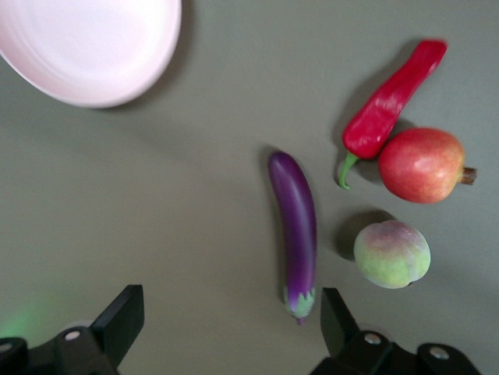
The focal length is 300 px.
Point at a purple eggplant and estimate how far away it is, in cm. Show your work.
Position in the image: (295, 226)
Opposite edges: (283, 237), (316, 233)
Size in the image = √((316 - 283)² + (237 - 233)²) = 33 px
Physical size ≈ 4.0 cm
Depth = focal length × physical size / size in the image = 300 × 4.0 / 33 = 36.4 cm
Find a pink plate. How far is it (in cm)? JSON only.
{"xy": [93, 47], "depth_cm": 31.1}
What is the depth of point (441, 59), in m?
0.316
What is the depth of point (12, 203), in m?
0.387
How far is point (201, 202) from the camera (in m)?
0.379
